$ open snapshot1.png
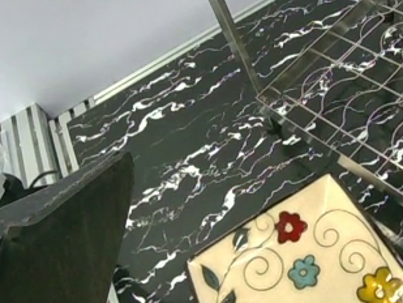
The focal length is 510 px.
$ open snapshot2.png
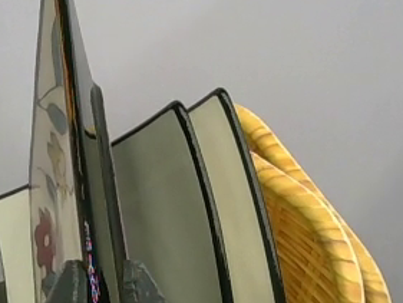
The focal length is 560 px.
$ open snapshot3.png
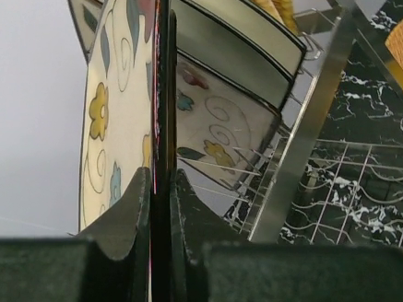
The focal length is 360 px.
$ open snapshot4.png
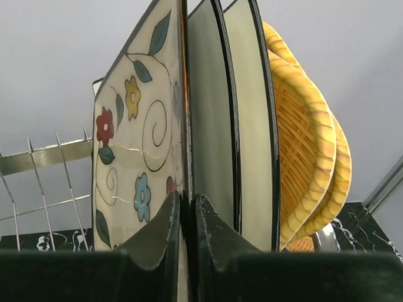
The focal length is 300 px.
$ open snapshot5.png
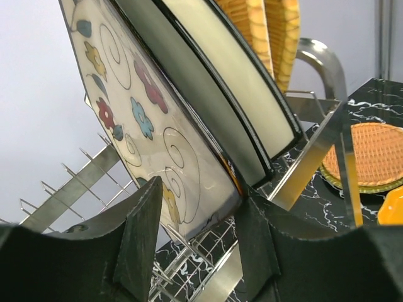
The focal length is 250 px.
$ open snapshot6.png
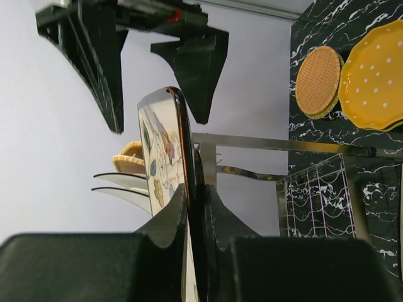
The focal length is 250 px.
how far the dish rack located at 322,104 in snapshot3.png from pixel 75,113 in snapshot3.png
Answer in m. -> 0.408
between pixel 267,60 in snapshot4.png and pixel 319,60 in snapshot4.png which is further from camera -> pixel 319,60 in snapshot4.png
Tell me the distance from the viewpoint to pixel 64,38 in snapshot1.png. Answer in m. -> 0.898
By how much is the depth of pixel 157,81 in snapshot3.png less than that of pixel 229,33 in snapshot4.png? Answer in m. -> 0.071
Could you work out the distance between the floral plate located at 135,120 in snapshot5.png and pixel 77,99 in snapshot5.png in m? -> 0.268
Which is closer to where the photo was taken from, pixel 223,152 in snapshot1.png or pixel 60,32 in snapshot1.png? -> pixel 223,152 in snapshot1.png
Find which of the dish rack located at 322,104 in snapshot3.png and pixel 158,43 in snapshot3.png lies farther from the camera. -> dish rack located at 322,104 in snapshot3.png
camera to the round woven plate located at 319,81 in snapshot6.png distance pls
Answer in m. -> 0.655
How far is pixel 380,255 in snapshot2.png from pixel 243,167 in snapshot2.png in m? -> 0.528
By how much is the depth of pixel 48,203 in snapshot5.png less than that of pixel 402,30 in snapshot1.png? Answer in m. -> 0.427
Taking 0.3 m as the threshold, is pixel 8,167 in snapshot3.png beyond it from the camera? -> Yes
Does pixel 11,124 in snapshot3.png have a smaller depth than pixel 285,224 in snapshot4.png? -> No
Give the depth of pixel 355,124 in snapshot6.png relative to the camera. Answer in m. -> 0.511
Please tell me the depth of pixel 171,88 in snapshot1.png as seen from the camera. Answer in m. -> 0.848
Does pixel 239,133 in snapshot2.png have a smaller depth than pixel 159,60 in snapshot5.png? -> No
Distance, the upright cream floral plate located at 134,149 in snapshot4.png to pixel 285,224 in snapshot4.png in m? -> 0.120
